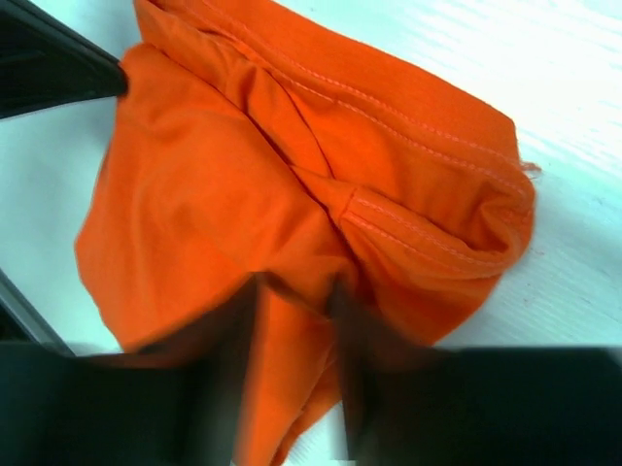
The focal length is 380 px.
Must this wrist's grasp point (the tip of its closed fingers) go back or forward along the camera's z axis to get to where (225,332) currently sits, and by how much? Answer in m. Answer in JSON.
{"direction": "back", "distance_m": 0.063}

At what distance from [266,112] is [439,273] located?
0.376 ft

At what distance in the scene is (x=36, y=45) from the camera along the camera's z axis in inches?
6.77

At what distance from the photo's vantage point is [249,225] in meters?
0.16

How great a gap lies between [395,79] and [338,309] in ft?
0.35

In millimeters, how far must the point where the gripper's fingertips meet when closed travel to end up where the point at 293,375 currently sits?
49

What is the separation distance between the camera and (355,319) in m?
0.10

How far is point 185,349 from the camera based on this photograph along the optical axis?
0.242 feet

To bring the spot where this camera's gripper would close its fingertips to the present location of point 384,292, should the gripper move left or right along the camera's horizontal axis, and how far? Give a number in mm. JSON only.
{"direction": "right", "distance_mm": 38}

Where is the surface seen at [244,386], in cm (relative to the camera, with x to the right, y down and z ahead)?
(-1.8, 4.0, 10.2)

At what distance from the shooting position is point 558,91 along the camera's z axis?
0.14m

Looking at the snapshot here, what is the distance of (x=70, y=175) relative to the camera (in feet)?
1.02

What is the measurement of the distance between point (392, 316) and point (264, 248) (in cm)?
6.3

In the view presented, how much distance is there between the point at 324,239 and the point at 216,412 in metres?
0.10

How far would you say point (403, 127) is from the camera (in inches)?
6.27

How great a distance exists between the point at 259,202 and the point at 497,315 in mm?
114

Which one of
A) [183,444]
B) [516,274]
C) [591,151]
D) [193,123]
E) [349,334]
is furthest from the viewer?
[193,123]

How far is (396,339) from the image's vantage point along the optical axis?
0.08 metres

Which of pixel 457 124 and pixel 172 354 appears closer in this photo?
pixel 172 354

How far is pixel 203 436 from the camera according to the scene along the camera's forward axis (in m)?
0.07

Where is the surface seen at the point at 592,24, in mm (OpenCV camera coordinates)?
(98, -75, 132)

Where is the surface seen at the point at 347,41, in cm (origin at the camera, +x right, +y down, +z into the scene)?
(1.6, -8.9, 17.0)

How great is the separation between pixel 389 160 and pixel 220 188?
77 millimetres

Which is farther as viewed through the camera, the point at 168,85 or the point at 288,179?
the point at 168,85

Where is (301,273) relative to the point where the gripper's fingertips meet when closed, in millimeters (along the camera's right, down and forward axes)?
(2, -3, 5)

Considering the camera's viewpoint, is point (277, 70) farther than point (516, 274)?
Yes

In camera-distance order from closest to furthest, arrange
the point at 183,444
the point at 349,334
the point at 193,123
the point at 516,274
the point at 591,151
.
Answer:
the point at 183,444 < the point at 349,334 < the point at 591,151 < the point at 516,274 < the point at 193,123
